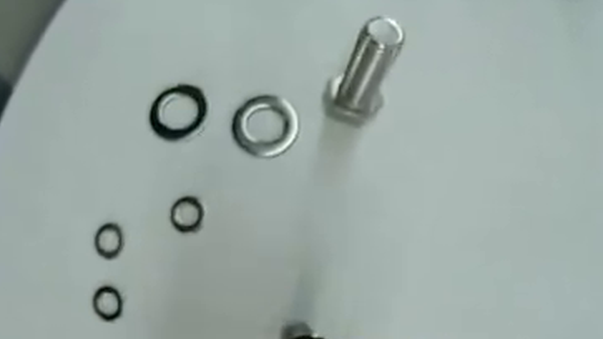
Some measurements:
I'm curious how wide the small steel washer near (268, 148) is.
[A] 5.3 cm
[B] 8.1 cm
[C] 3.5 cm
C
